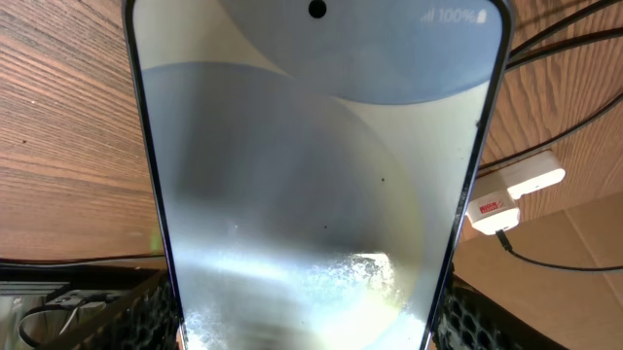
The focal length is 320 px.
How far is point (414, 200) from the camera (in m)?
0.078
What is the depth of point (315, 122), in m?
0.071
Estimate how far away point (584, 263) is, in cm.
60.0
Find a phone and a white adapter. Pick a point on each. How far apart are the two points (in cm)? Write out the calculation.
Phone: pixel (316, 100), depth: about 7.0 cm
White adapter: pixel (535, 173), depth: about 33.9 cm
Gap in the image plane: about 24.2 cm
Depth gap = 33.9 - 7.0 = 26.9 cm
Straight-line distance = sqrt(gap in the image plane^2 + depth gap^2) = sqrt(24.2^2 + 26.9^2) = 36.2 cm
